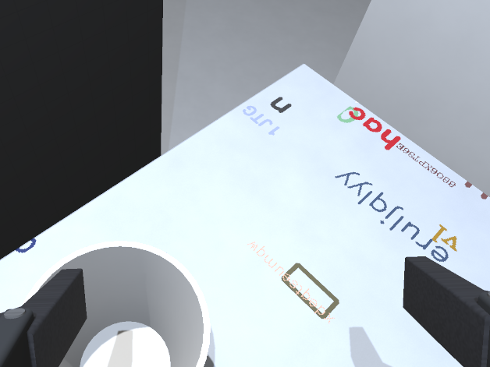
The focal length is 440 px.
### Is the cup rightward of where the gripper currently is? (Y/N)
N

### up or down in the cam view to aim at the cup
down

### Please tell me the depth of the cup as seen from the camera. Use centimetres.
26.9

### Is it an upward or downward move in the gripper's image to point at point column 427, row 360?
down

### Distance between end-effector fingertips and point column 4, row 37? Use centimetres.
42.6

